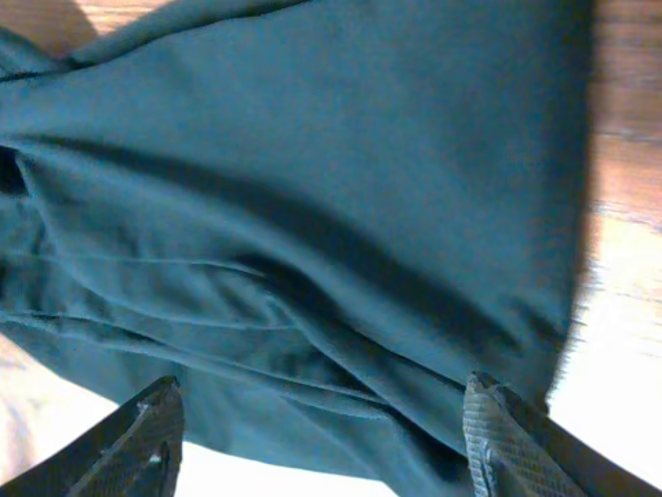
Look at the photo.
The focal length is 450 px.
(1) Figure out whether the spot at 590,293 or the dark cloth near 295,193 is nearer the camera.
Solution: spot at 590,293
(2) Figure out whether the spot at 599,149 or the spot at 402,406 is nearer the camera.
Solution: spot at 599,149
(3) Figure out whether the spot at 378,356 or the spot at 604,333 is nearer the camera.
Solution: spot at 604,333
